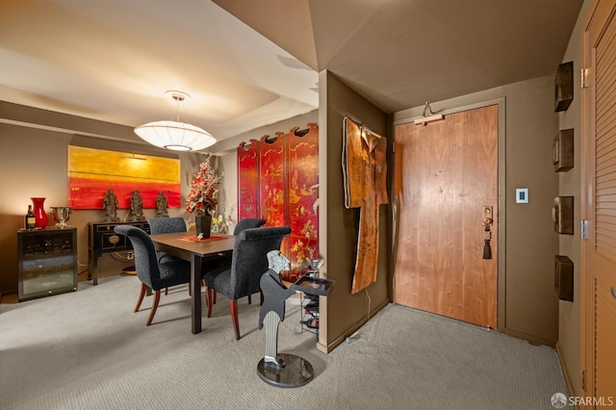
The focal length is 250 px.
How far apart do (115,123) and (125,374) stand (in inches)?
150

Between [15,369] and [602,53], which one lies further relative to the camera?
[15,369]

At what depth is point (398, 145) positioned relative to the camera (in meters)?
2.80

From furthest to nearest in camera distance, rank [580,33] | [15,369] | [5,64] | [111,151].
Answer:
[111,151] → [5,64] → [15,369] → [580,33]

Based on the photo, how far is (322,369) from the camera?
1.75 meters

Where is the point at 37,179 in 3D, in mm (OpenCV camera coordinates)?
(-3813, -359, 3465)

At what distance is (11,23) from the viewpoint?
173cm

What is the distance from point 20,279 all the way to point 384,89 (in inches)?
183

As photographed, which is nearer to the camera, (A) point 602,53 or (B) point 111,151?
(A) point 602,53

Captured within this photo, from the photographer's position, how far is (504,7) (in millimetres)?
1372

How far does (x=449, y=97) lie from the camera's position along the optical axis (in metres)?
2.45

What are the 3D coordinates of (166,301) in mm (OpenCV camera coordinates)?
(-1696, 1163, 2961)

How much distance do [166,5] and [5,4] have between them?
41.8 inches

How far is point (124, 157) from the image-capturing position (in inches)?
165

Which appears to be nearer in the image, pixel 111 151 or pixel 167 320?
pixel 167 320

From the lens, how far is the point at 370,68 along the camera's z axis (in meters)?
1.97

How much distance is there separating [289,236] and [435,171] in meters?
2.05

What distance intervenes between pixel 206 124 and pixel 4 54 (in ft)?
7.07

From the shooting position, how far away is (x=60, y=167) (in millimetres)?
3643

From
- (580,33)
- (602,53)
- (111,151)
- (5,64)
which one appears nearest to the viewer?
(602,53)

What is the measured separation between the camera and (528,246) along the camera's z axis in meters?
2.11

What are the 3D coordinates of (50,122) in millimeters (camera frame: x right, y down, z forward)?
(-3513, -1123, 3359)

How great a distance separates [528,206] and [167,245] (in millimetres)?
3355
